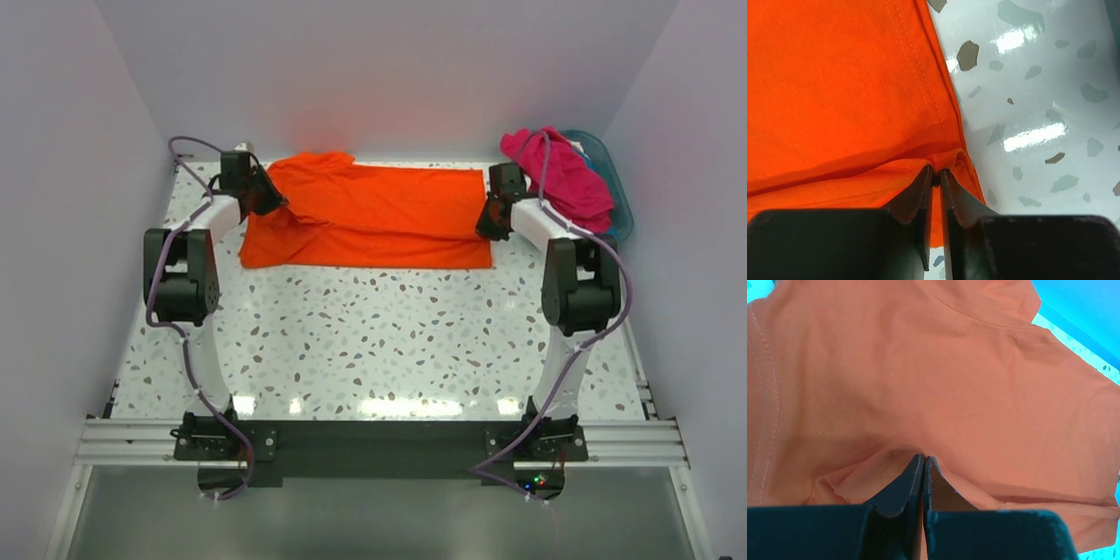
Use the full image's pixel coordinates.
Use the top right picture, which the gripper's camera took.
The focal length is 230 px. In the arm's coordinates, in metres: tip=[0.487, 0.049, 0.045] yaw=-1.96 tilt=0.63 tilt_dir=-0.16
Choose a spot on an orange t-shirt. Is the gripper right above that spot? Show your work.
Orange t-shirt: at (846, 87)
Spot straight below the gripper: (936, 171)
Offset right in the image ≈ -0.071 m
Offset up in the image ≈ 0.052 m
Image right, in the arm's axes = (cos(yaw), sin(yaw)) = (cos(-1.96), sin(-1.96)) = (-0.379, -0.925)
Image up, in the arm's axes = (-sin(yaw), cos(yaw)) = (0.925, -0.379)
Move = offset right × image right + offset up × image up = -0.071 × (-0.379, -0.925) + 0.052 × (0.925, -0.379) = (0.075, 0.046) m
New position = tip + move = (0.487, 0.049) + (0.075, 0.046) = (0.562, 0.095) m
Length of the move = √(0.075² + 0.046²) = 0.088 m
Lined up (within 0.02 m)? 0.088 ≥ 0.02, so no
